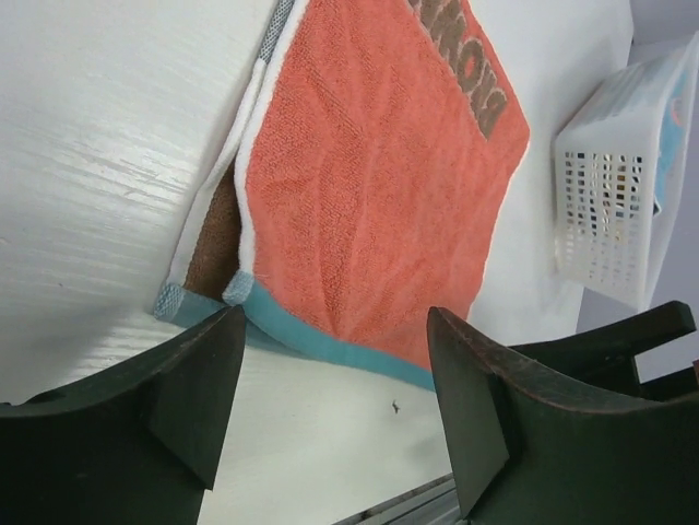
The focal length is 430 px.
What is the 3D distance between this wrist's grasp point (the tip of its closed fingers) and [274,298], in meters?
0.050

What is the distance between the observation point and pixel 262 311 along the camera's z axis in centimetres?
18.3

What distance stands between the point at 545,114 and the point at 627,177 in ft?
0.345

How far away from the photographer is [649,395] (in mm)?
280

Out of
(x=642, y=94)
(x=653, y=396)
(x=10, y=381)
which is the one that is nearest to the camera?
(x=10, y=381)

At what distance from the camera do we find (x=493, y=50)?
32.1cm

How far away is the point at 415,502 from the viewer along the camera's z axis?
1.128 ft

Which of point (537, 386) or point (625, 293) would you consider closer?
point (537, 386)

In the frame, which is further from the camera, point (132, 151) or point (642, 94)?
point (642, 94)

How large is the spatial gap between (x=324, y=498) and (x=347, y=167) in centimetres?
19.2

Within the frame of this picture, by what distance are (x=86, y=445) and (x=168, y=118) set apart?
0.407ft

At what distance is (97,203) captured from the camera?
138mm

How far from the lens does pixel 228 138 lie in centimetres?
17.1

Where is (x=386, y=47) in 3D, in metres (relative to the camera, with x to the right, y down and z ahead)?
(0.018, -0.121, 0.233)

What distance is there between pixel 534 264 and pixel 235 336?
436 millimetres

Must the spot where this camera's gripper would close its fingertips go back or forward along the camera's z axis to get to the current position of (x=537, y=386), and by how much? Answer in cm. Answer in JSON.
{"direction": "back", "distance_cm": 7.1}

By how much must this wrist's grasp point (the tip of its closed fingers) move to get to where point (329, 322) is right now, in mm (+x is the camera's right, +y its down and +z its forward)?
(-7, 12, 79)

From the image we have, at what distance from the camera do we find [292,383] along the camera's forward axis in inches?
8.62

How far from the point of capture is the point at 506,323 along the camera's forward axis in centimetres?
45.0

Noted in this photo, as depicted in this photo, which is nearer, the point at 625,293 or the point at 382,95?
the point at 382,95

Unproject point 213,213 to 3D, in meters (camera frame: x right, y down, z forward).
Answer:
(-0.055, -0.022, 0.169)

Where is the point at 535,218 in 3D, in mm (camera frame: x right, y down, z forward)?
(204, -56, 473)

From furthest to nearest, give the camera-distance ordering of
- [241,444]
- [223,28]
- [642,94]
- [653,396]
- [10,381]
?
[642,94] → [653,396] → [241,444] → [223,28] → [10,381]

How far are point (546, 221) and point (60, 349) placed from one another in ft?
1.639

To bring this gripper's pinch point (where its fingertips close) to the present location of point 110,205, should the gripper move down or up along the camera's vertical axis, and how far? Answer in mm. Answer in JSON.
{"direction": "up", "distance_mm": 37}

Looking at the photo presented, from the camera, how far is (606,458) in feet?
0.167

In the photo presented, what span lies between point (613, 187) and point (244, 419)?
433 mm
